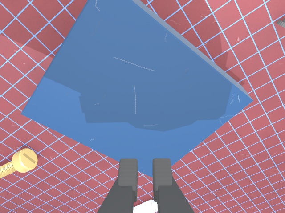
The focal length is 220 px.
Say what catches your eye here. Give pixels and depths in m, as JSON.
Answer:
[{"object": "USB stick", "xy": [146, 207], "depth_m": 0.240}, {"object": "box", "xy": [133, 87], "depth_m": 0.140}, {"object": "bolt", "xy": [20, 163], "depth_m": 0.182}]

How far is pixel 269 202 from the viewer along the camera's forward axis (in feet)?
0.84

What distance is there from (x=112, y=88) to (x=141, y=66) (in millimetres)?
24

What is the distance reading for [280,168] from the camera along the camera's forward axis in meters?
0.22

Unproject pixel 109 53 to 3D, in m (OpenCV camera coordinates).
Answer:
(-0.018, -0.030, 0.127)

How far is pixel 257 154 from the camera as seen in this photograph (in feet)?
0.69

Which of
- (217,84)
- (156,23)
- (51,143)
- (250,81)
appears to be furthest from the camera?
(51,143)

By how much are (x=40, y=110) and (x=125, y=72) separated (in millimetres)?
63

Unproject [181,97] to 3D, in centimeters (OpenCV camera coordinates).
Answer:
(2.5, -0.6, 14.5)

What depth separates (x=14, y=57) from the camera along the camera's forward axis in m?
0.15

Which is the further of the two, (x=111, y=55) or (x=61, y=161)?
(x=61, y=161)

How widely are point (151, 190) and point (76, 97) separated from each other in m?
0.14

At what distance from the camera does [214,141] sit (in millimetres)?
198

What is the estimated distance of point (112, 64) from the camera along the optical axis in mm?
131

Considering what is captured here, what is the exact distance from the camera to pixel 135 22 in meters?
0.12

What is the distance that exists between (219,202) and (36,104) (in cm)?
21.9

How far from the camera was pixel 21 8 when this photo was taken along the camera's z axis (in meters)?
0.13
